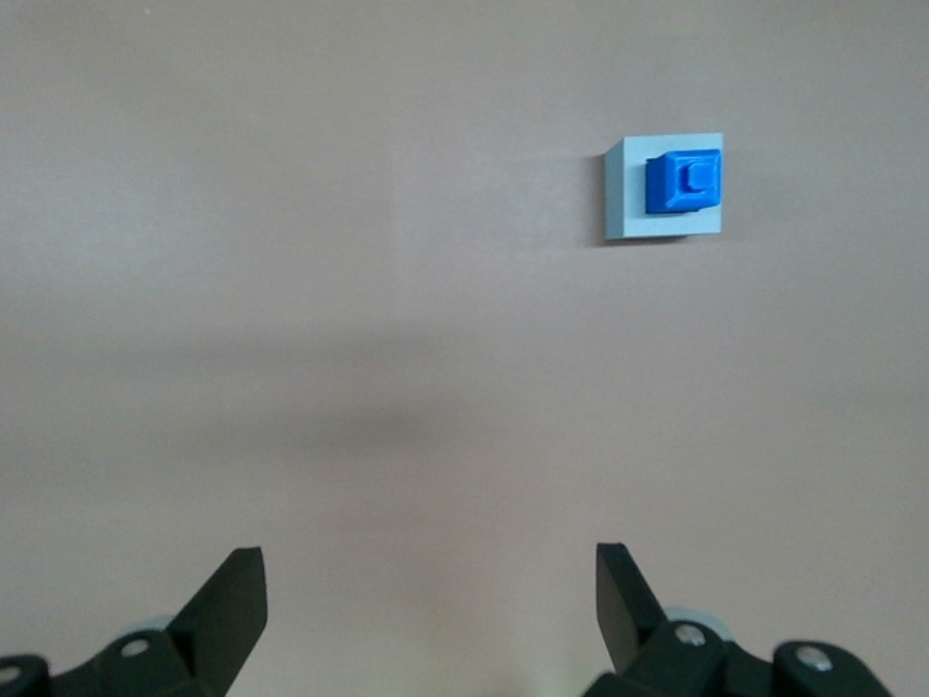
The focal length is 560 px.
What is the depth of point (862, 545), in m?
0.640
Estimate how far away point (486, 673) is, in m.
0.665
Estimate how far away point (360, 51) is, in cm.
57.9
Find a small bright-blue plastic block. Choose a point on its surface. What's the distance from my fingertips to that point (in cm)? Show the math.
Where the fingertips would meet: at (435, 541), depth ≈ 15.5 cm
Small bright-blue plastic block: at (682, 177), depth ≈ 47.6 cm
Ahead = object depth - fingertip depth = 47.6 - 15.5 = 32.1 cm
Right of the fingertips ≈ 19.1 cm
Down from the fingertips ≈ -20.0 cm
Total distance = √(ahead² + right² + down²) = √(32.1² + 19.1² + (-20.0)²) = 42.4 cm
